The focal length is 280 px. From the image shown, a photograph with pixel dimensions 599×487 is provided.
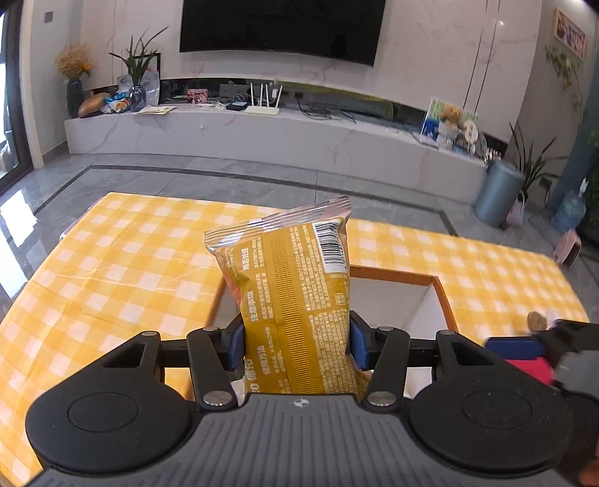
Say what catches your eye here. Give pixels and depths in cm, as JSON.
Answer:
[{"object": "check-cloth table", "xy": [112, 269], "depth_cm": 36.6}, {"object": "yellow snack bag", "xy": [291, 300], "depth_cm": 12.4}]

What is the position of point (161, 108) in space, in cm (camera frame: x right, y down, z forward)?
(-89.1, -91.5, 148.4)

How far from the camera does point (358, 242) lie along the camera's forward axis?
49.4 cm

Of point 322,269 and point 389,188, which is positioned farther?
point 389,188

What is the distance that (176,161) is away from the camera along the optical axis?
1.554m

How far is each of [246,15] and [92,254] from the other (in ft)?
5.147

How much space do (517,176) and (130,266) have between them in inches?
73.32

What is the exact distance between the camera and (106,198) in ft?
1.690

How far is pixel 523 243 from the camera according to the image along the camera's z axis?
1.420m

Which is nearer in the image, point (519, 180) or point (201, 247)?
point (201, 247)

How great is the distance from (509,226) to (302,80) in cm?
168.9

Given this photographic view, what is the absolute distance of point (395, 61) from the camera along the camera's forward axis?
1.361 meters

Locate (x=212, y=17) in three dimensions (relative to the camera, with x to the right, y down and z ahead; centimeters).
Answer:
(-51.9, -137.1, 117.1)

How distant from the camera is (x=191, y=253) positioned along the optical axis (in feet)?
1.372

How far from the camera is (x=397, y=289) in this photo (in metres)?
0.288

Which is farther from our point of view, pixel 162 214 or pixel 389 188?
pixel 389 188

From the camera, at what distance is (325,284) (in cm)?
12.6

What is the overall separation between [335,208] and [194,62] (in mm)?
1903
